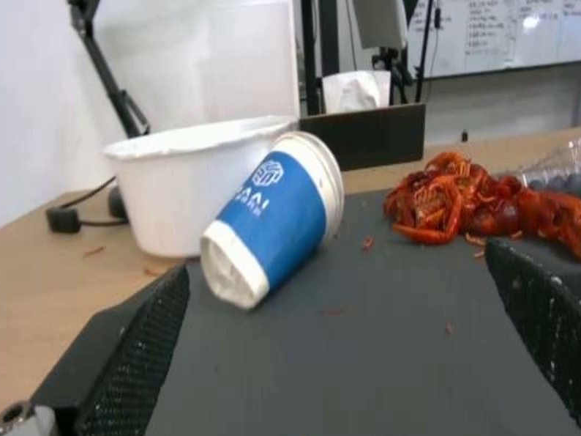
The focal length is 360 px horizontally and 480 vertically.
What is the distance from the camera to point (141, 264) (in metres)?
0.398

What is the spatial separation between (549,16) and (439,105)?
2.729 feet

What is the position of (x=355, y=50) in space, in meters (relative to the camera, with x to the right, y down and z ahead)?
(0.481, -0.913, 2.606)

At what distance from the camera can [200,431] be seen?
19.3cm

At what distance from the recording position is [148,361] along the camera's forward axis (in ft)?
0.306

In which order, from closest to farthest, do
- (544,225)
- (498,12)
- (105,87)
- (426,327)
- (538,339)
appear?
(538,339), (426,327), (544,225), (105,87), (498,12)

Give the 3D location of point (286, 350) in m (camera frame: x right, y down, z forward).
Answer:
(-0.003, 0.068, 0.239)

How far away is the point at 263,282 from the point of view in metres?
0.279

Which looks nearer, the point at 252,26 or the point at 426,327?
the point at 426,327

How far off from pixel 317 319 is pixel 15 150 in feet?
2.427

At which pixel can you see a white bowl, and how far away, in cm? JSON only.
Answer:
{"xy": [188, 178], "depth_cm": 34.5}

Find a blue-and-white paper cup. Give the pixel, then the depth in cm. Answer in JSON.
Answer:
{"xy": [276, 218], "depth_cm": 29.6}

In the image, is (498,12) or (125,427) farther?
(498,12)

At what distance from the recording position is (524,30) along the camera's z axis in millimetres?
2436

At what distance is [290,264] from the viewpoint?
308 mm

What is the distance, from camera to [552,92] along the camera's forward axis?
2.723 m

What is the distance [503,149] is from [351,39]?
213.4cm

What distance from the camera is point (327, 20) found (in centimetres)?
82.6

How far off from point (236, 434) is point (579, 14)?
327.5 cm
